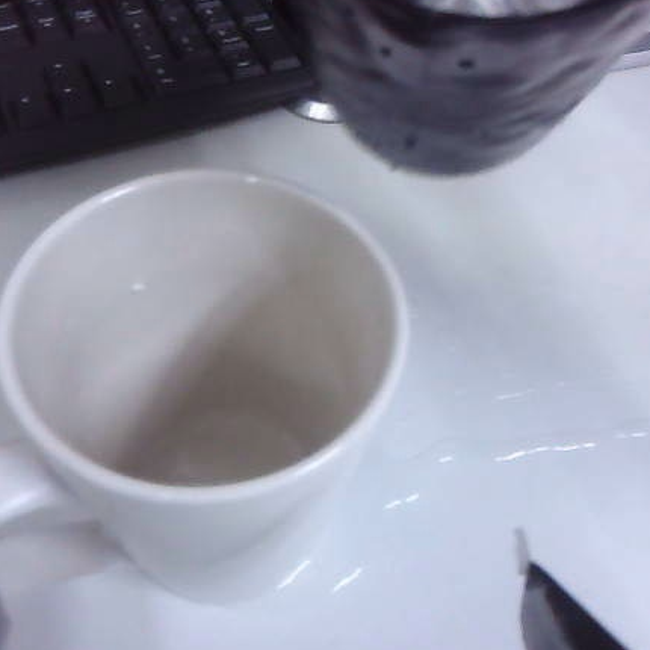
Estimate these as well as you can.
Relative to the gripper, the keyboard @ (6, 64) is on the left.
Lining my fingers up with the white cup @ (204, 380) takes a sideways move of 32 millimeters left.
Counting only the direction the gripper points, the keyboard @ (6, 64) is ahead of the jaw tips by 280 millimeters.
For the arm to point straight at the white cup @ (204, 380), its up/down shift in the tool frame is 50 millimeters down.
